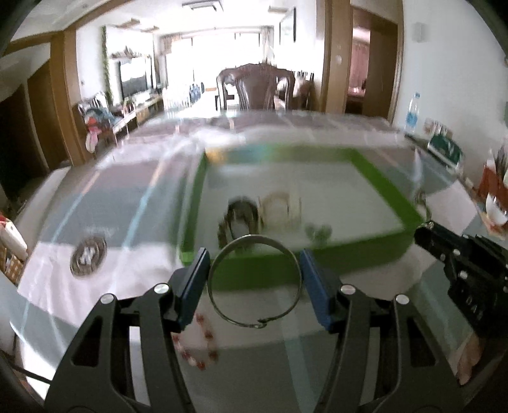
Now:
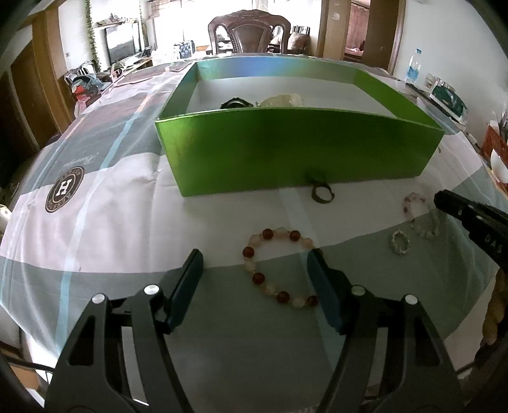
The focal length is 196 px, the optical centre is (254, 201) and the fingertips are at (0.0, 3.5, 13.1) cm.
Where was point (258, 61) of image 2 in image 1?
[261, 149]
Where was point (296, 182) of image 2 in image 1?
[287, 279]
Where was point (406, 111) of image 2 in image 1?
[395, 200]
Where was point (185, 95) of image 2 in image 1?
[197, 187]
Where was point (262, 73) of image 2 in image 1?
[265, 160]
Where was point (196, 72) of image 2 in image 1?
[205, 160]
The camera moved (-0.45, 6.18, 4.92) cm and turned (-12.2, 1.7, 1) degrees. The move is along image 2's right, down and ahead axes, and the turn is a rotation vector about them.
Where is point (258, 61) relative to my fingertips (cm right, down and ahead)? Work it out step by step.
In image 1: (261, 149)
Lens distortion: too large to triangulate
Depth by eye ≈ 24.0 cm
Right of the camera ≈ 0.6 cm
Down from the camera ≈ -21.1 cm
From the fingertips = (right, down, depth) - fingertips = (0.6, -21.1, 24.0) - (0.0, 3.5, 13.1) = (0.6, -24.6, 10.9) cm
Between the fingers? no
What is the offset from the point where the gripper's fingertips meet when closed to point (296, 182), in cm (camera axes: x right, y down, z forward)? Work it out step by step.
In image 1: (287, 279)
Lens distortion: too large to triangulate
Depth by eye ≈ 16.3 cm
Right of the camera = (x - centre x) · depth / focal length = (296 - 254) · 16.3 / 196 = 3.5 cm
Down from the camera = (y - centre y) · depth / focal length = (182 - 201) · 16.3 / 196 = -1.6 cm
From the fingertips = (right, down, depth) - fingertips = (3.5, -1.6, 16.3) - (0.0, 3.5, 13.1) = (3.5, -5.1, 3.2) cm
Between the fingers? no
